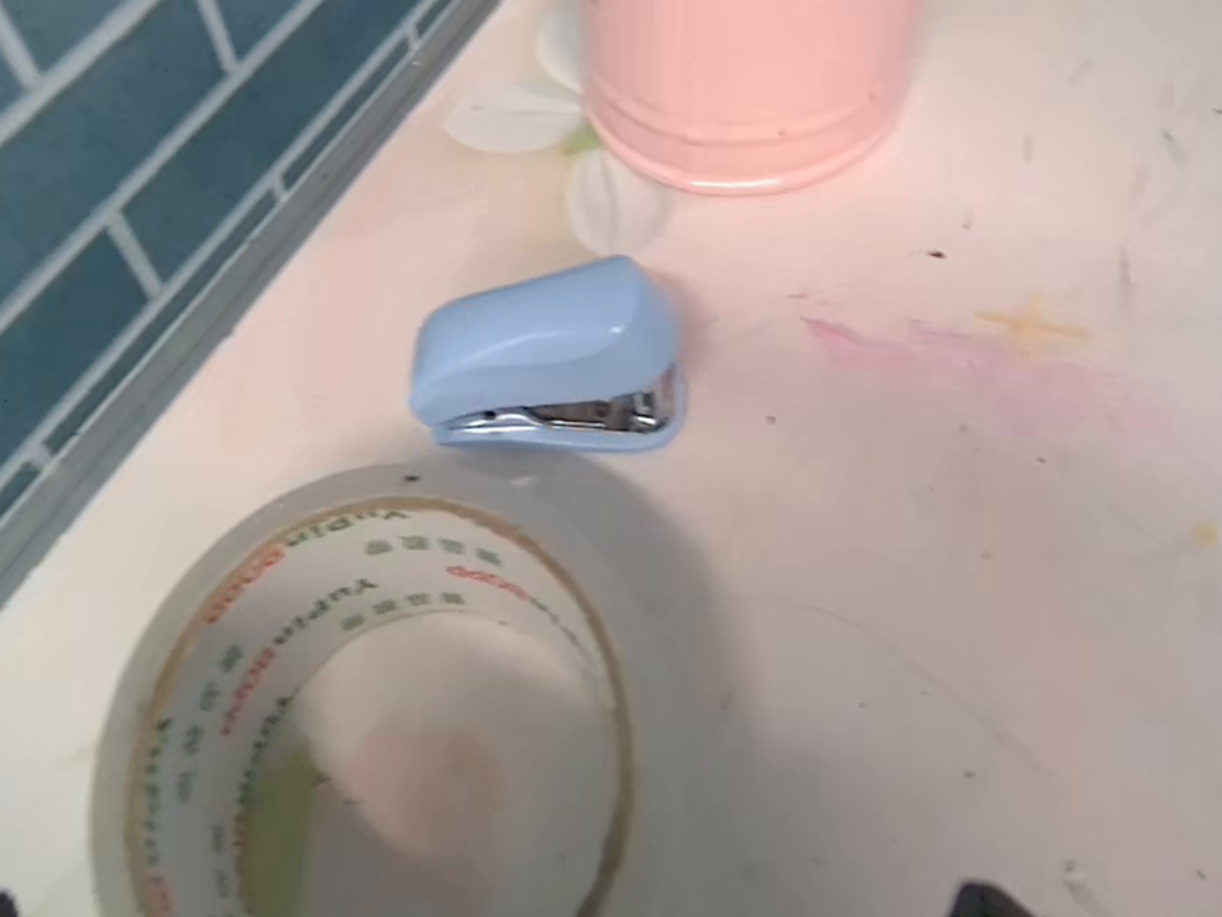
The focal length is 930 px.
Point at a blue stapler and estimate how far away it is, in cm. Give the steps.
Position in the image: (542, 358)
Edge pixels: (416, 354), (676, 354)
Apparent size = 676 - 416 = 260 px
True size ≈ 5.8 cm
Depth = focal length × true size / apparent size = 930 × 5.8 / 260 = 20.7 cm
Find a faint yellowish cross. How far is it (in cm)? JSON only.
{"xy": [1030, 329], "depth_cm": 21.4}
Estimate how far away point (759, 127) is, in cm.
23.5
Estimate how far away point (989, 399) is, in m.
0.207
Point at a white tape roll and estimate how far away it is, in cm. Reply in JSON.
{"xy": [376, 819], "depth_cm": 17.9}
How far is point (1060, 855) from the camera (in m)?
0.158
